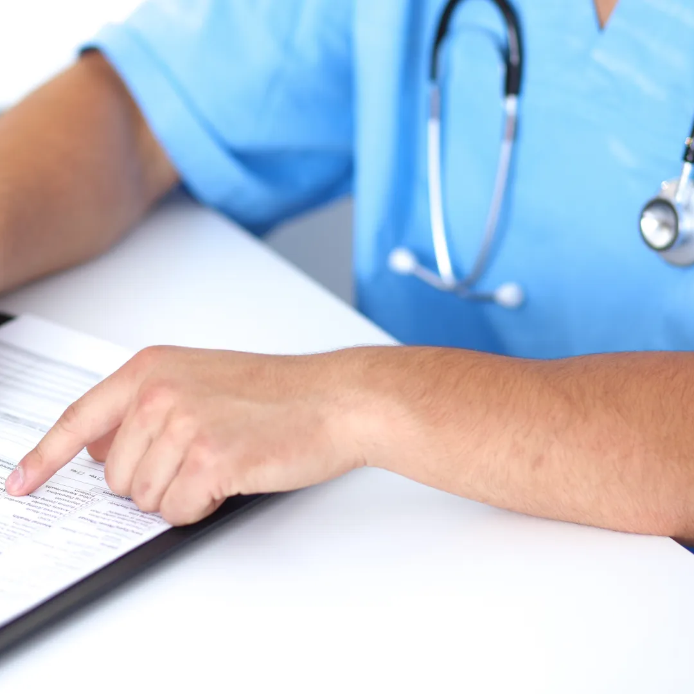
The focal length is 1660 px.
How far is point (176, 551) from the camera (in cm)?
91.5
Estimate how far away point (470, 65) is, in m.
1.245
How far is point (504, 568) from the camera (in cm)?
90.9
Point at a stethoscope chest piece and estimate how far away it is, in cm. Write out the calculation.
Position in the image: (680, 222)
Edges: (675, 265), (687, 172)
Apparent span = √((687 - 675)² + (265 - 172)²) = 94 px
Physical span ≈ 6.2 cm
Depth = focal length × physical span / apparent span = 1660 × 6.2 / 94 = 109.5 cm
